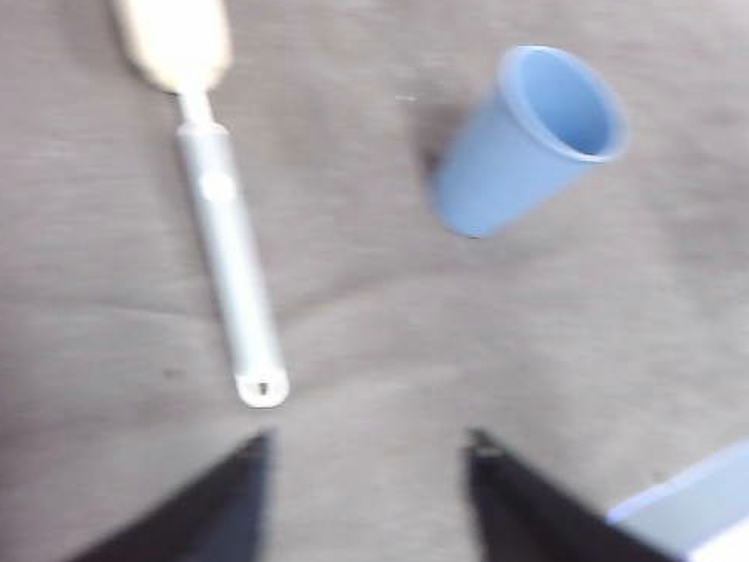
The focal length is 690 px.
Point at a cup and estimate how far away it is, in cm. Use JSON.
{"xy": [536, 158], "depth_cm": 39.4}
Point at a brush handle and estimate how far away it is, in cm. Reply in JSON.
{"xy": [221, 205], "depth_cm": 37.0}
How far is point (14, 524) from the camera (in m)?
0.281
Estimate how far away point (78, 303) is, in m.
0.331
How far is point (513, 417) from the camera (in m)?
0.416
